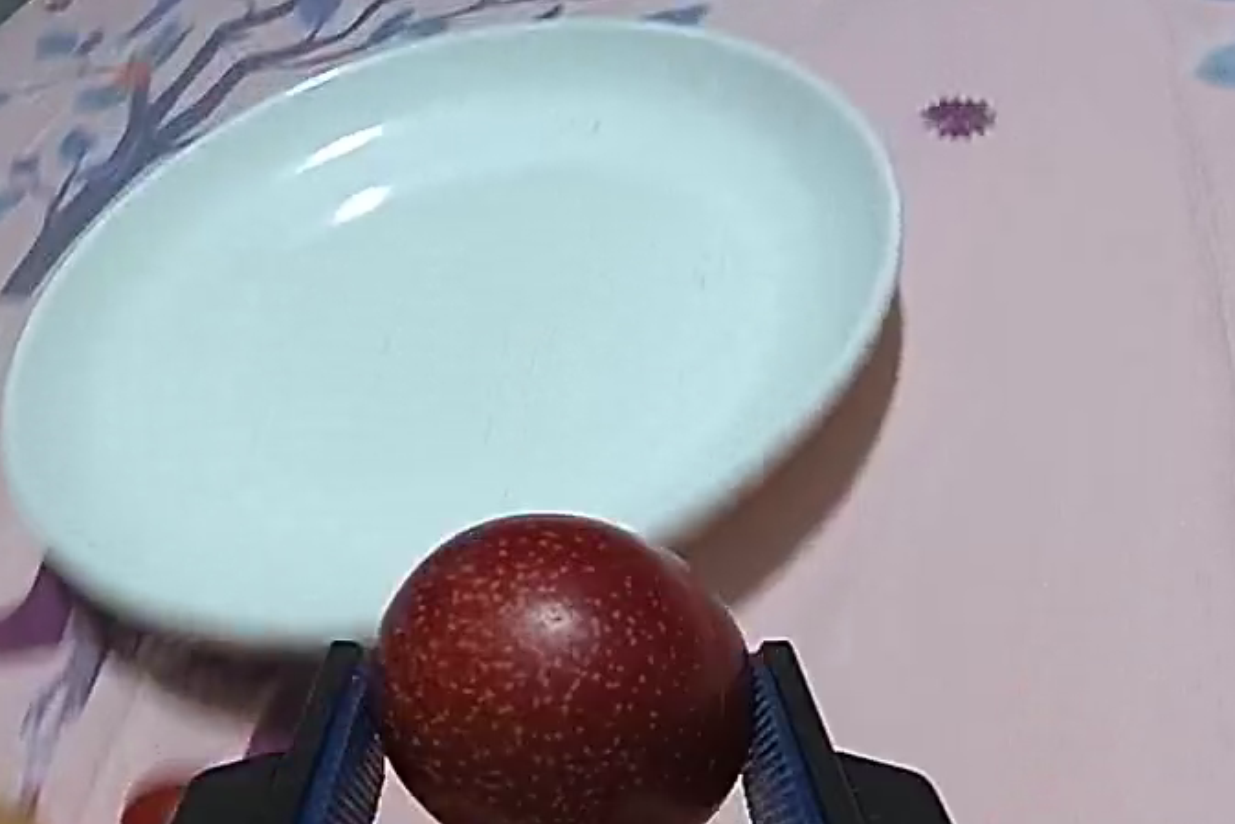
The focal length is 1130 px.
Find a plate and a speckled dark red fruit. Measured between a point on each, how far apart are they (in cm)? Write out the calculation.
Plate: pixel (450, 259), depth ≈ 35.3 cm
Speckled dark red fruit: pixel (560, 690), depth ≈ 10.2 cm
Offset in the image plane ≈ 7.7 cm
Depth offset = 35.3 - 10.2 = 25.1 cm
Total distance = √(offset in the image plane² + depth offset²) = √(7.7² + 25.1²) = 26.3 cm
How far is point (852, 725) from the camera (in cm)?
21.7
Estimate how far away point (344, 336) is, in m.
0.336
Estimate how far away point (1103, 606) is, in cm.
22.0
